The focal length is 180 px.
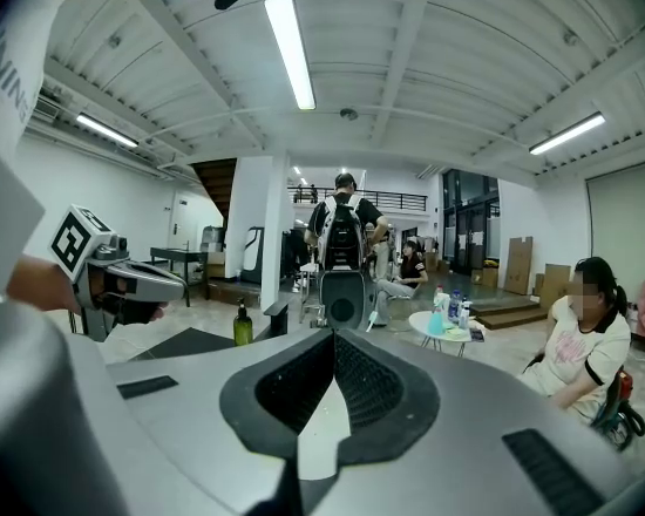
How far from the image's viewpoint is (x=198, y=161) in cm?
297.6

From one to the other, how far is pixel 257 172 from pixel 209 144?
1.11 metres

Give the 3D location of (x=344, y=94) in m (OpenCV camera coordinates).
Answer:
(0.224, -1.900, 1.576)

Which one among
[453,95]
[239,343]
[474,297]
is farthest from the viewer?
[474,297]

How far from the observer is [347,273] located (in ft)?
4.09

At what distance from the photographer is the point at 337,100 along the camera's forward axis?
1.69m

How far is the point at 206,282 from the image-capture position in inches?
115.38

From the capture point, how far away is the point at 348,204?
1.27 m

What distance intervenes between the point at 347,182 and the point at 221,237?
370.0cm

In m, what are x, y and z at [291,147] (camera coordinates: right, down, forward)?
(-0.532, -1.800, 2.576)

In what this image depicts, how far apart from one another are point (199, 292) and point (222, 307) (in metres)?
0.83

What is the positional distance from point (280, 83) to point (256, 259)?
2749 millimetres

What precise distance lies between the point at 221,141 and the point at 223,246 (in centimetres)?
230.1

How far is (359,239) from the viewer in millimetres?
1201

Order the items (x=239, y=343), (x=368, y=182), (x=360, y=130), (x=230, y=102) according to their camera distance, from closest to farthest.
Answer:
(x=239, y=343), (x=230, y=102), (x=360, y=130), (x=368, y=182)

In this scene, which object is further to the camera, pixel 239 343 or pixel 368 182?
pixel 368 182

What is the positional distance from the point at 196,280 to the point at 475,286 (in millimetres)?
6122

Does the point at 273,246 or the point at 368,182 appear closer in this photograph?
the point at 273,246

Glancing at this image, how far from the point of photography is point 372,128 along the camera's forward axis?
2.20 m

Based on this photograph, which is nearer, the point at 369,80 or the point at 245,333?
the point at 245,333

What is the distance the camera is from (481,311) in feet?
7.40

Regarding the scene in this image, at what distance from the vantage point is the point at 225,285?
2.91 meters

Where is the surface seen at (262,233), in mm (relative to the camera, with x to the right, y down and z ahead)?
(-1124, -436, 3202)
